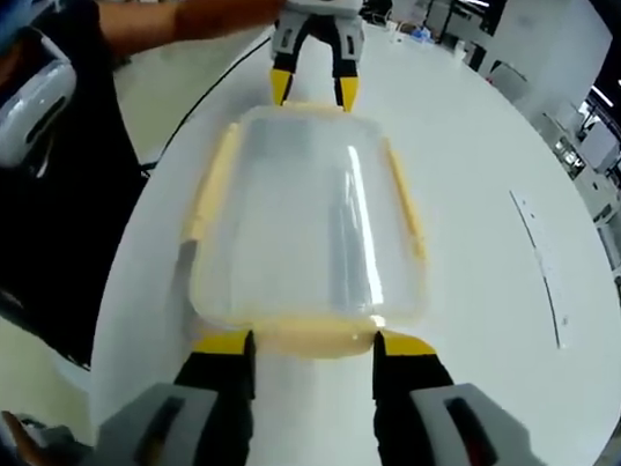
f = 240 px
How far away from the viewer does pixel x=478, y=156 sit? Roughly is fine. about 37 cm
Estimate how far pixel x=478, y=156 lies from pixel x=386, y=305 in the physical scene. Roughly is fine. about 37 cm
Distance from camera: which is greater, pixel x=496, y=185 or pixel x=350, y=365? pixel x=496, y=185
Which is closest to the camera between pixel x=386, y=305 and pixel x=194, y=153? pixel x=386, y=305
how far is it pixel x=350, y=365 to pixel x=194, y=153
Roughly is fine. about 29 cm
